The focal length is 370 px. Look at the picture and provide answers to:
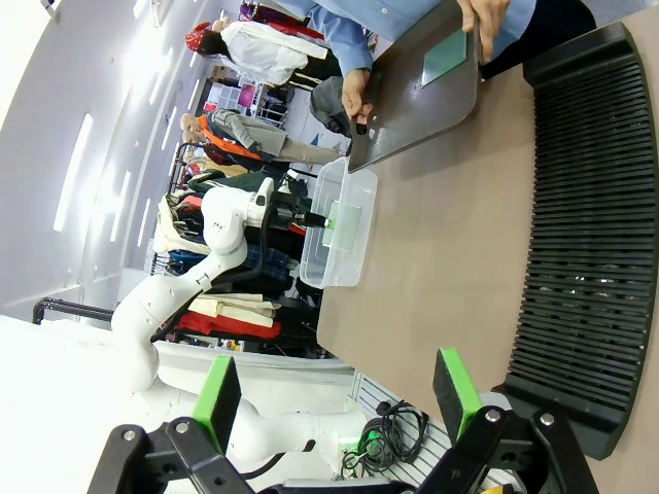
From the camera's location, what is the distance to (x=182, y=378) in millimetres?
1807

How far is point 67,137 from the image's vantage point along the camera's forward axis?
2.513 meters

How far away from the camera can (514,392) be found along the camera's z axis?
0.388 metres

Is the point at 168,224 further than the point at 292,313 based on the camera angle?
No

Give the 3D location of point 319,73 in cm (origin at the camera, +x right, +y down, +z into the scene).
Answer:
(-7.0, -122.3, 229.7)

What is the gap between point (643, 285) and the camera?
27.1 cm

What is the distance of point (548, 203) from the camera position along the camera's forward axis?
0.408m

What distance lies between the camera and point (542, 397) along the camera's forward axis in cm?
35.6

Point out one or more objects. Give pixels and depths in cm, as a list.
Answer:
- tray (422, 93): 58.4 cm
- rack (587, 227): 34.7 cm
- box (335, 242): 84.4 cm

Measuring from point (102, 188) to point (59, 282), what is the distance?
4.797 feet

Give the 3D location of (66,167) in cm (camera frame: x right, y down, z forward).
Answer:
(-236.7, -78.9, 267.6)

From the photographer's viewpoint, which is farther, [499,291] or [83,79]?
[83,79]

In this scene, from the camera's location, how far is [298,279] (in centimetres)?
218.6

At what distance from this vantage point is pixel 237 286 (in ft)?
6.751

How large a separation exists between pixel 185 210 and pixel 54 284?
211.1 cm

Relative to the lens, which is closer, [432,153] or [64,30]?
[432,153]

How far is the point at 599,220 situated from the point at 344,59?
2.111 ft

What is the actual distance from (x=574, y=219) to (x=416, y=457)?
65.6 cm
